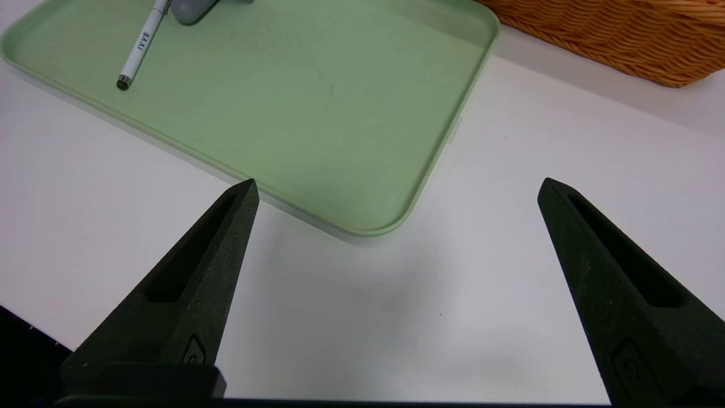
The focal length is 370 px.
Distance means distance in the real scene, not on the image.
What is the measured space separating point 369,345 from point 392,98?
0.199 metres

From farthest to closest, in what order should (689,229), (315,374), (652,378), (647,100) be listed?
(647,100) > (689,229) > (315,374) > (652,378)

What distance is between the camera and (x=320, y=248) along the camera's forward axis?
0.258m

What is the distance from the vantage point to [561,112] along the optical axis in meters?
0.317

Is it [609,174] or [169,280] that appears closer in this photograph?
[169,280]

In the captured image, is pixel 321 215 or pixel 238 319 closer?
pixel 238 319

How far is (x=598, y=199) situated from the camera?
11.09 inches

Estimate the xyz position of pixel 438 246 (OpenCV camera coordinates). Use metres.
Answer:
(0.052, 0.028, 0.261)

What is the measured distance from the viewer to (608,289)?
79 millimetres

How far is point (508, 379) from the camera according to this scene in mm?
226

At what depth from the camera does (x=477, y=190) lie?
0.923ft

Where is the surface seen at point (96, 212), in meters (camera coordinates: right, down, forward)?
(-0.194, 0.004, 0.263)

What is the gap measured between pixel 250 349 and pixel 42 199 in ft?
0.633

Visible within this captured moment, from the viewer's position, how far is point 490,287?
0.820 feet

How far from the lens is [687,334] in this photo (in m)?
0.064

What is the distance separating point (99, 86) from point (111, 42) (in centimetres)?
5.2

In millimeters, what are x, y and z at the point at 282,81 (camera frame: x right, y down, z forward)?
(-71, -108, 317)

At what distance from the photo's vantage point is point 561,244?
0.333 ft

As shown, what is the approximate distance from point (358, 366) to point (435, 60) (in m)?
0.264

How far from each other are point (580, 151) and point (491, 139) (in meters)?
0.074

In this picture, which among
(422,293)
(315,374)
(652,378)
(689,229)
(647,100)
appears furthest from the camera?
(647,100)

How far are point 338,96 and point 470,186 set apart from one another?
134 mm

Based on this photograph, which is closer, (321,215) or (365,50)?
(321,215)
